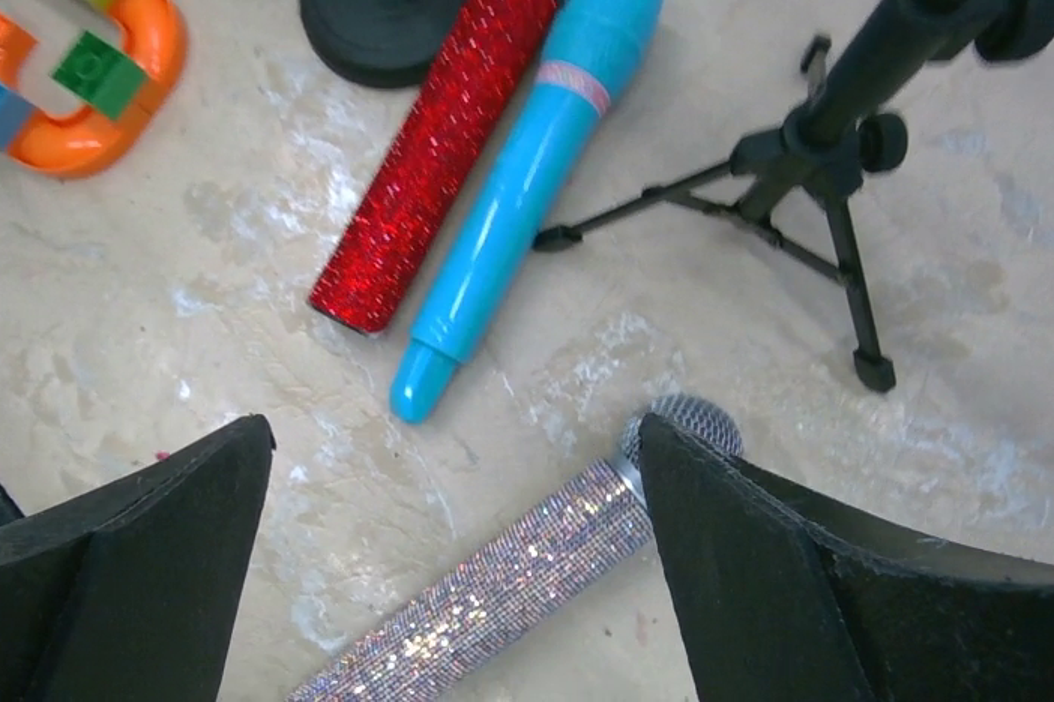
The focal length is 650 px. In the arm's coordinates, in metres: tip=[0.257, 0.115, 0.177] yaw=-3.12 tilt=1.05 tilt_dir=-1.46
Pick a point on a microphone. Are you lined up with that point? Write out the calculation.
Microphone: at (584, 528)
Going straight down, the gripper lands at: (506, 485)
Gap right in the image: about 0.035 m
Gap up in the image: about -0.019 m
Image right, in the arm's axes = (cos(yaw), sin(yaw)) = (cos(-3.12), sin(-3.12)) = (-1.000, -0.022)
Image up, in the arm's axes = (-sin(yaw), cos(yaw)) = (0.022, -1.000)
Move = gap right * image right + gap up * image up = 0.035 * (-1.000, -0.022) + (-0.019) * (0.022, -1.000) = (-0.035, 0.018) m
Target = tip + move = (0.257, 0.115) + (-0.035, 0.018) = (0.222, 0.133) m
Length of the move = sqrt((-0.035)^2 + 0.018^2) = 0.039 m
Lined up (within 0.02 m)? 0.039 >= 0.02, so no
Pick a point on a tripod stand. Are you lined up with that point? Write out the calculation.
Tripod stand: at (841, 140)
Going straight down, the gripper lands at: (506, 485)
Gap right in the image: about 0.119 m
Gap up in the image: about 0.105 m
Image right, in the arm's axes = (cos(yaw), sin(yaw)) = (cos(-3.12), sin(-3.12)) = (-1.000, -0.022)
Image up, in the arm's axes = (-sin(yaw), cos(yaw)) = (0.022, -1.000)
Move = gap right * image right + gap up * image up = 0.119 * (-1.000, -0.022) + 0.105 * (0.022, -1.000) = (-0.117, -0.108) m
Target = tip + move = (0.257, 0.115) + (-0.117, -0.108) = (0.140, 0.007) m
Length of the move = sqrt((-0.117)^2 + (-0.108)^2) = 0.159 m
Lined up (within 0.02 m)? 0.159 >= 0.02, so no
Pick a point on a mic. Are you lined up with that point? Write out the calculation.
Mic: at (491, 42)
Going straight down, the gripper lands at: (506, 485)
Gap right in the image: about 0.001 m
Gap up in the image: about 0.200 m
Image right, in the arm's axes = (cos(yaw), sin(yaw)) = (cos(-3.12), sin(-3.12)) = (-1.000, -0.022)
Image up, in the arm's axes = (-sin(yaw), cos(yaw)) = (0.022, -1.000)
Move = gap right * image right + gap up * image up = 0.001 * (-1.000, -0.022) + 0.200 * (0.022, -1.000) = (0.003, -0.200) m
Target = tip + move = (0.257, 0.115) + (0.003, -0.200) = (0.260, -0.085) m
Length of the move = sqrt(0.003^2 + (-0.200)^2) = 0.200 m
Lined up (within 0.02 m)? 0.200 >= 0.02, so no
